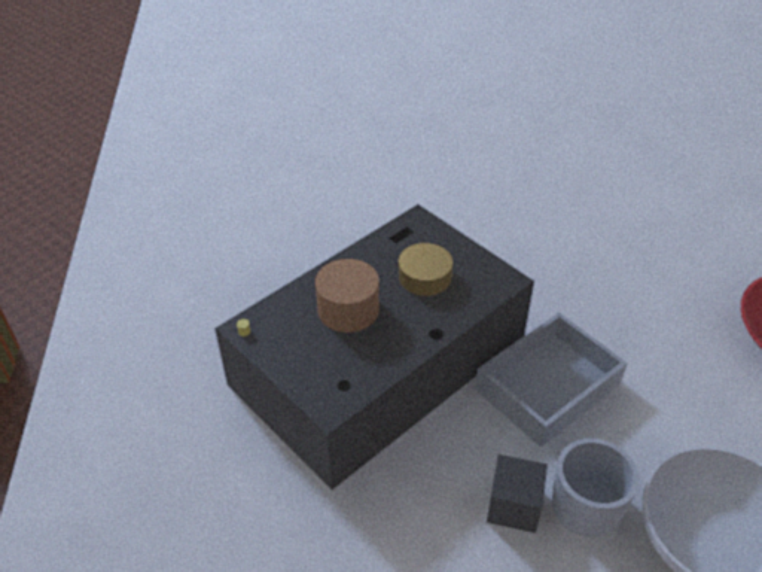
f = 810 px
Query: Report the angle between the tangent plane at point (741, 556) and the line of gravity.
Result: 90 degrees.
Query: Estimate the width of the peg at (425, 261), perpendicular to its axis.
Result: 3.7 cm.
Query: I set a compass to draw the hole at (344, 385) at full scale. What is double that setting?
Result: 0.9 cm.
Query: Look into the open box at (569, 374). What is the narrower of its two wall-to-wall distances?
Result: 5.7 cm.
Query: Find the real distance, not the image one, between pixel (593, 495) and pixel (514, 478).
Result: 6.1 cm.
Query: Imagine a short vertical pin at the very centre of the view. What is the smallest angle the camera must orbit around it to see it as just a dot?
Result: 45 degrees.
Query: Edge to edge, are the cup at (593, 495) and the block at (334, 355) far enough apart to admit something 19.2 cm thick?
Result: No.
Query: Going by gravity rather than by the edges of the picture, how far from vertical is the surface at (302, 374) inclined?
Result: 90 degrees.
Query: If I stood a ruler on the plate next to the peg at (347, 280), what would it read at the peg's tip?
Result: 2.8 cm.
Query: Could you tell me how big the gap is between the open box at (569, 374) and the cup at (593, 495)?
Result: 2.6 cm.
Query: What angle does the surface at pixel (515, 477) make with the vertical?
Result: 90 degrees.
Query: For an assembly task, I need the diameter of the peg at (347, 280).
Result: 4.2 cm.
